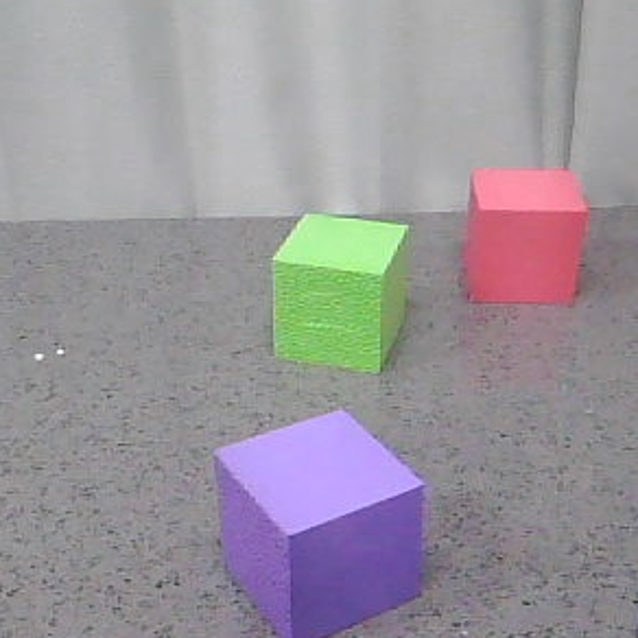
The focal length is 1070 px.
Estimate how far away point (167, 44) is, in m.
0.68
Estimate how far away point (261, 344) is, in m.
0.60
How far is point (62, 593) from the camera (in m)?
0.44
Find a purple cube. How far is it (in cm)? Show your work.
Position in the image: (317, 501)
Opposite edges: (291, 426), (359, 622)
Span in the image = √((359 - 291)² + (622 - 426)²) = 207 px
Actual span ≈ 8.2 cm
Depth = focal length · actual span / span in the image = 1070 · 8.2 / 207 = 42.4 cm
